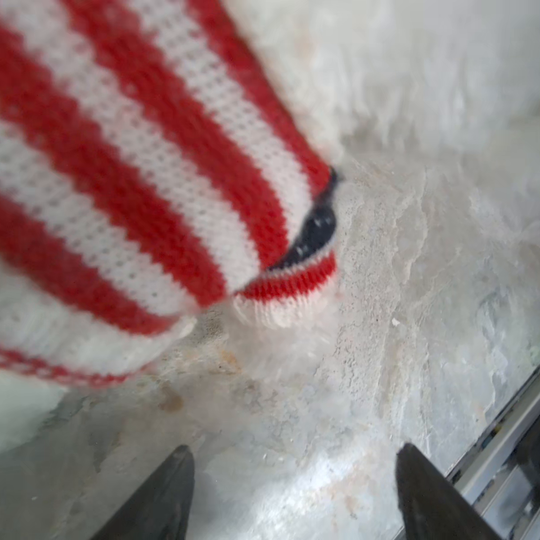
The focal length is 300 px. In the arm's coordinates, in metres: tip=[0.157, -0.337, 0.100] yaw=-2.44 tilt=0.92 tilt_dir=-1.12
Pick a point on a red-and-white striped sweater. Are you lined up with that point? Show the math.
Red-and-white striped sweater: at (103, 178)
Where the gripper would land if lowered vertically: (239, 446)
Error right in the picture ≈ -0.052 m
Error up in the picture ≈ 0.047 m
Picture right, in the arm's axes = (cos(yaw), sin(yaw)) = (cos(-2.44), sin(-2.44)) = (-0.764, -0.645)
Picture up, in the arm's axes = (-sin(yaw), cos(yaw)) = (0.645, -0.764)
Move = error right × picture right + error up × picture up = -0.052 × (-0.764, -0.645) + 0.047 × (0.645, -0.764) = (0.070, -0.002) m
Goal = tip + move = (0.157, -0.337) + (0.070, -0.002) = (0.227, -0.339) m
Length of the move = √(0.070² + (-0.002)²) = 0.070 m
Lined up (within 0.02 m)? 0.070 ≥ 0.02, so no
